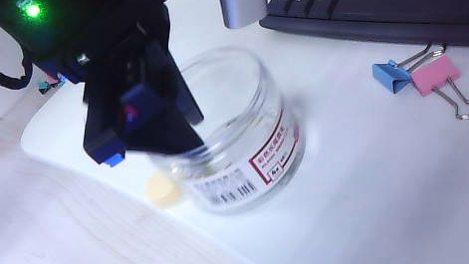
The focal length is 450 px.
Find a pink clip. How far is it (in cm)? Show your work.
Pixel: (431, 76)
Endpoints: (415, 86), (453, 64)
Size in pixels = √((453 − 415)² + (86 − 64)²) = 44 px
True size ≈ 2.7 cm
Depth = focal length × true size / size in pixels = 450 × 2.7 / 44 = 27.6 cm
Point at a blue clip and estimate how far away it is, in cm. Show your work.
Pixel: (393, 76)
Endpoints: (380, 63), (404, 87)
Size in pixels = √((404 − 380)² + (87 − 63)²) = 34 px
True size ≈ 2.4 cm
Depth = focal length × true size / size in pixels = 450 × 2.4 / 34 = 31.8 cm
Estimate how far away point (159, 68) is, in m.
0.231
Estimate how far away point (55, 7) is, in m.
0.212
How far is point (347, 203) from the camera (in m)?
0.274
